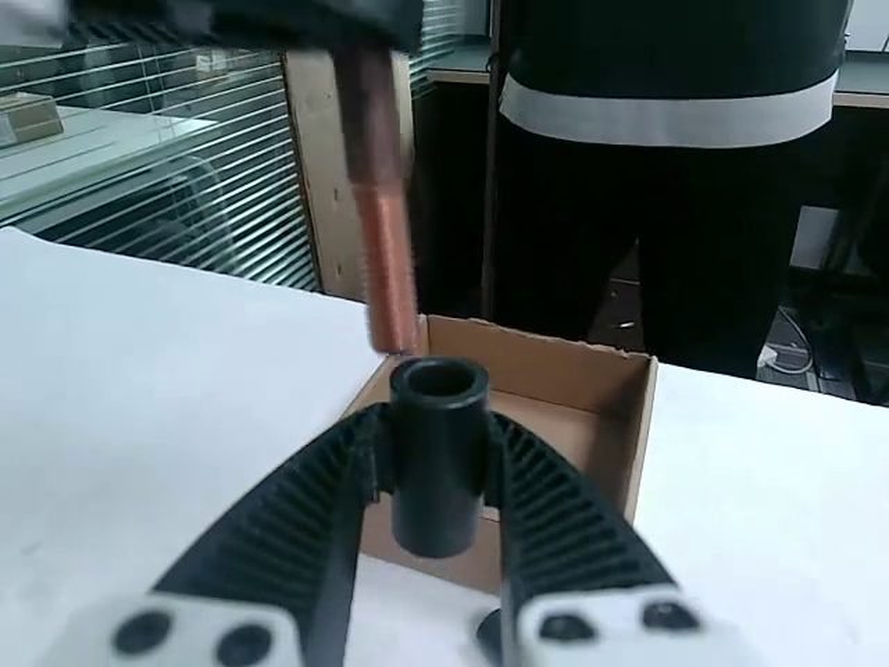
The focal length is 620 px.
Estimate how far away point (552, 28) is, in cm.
66.5
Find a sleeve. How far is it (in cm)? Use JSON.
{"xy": [438, 417], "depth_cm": 12.4}
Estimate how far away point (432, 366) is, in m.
0.142
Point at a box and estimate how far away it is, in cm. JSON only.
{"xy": [620, 403], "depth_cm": 40.2}
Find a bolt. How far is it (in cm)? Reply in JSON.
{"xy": [382, 238], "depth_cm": 11.6}
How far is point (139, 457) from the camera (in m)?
0.380
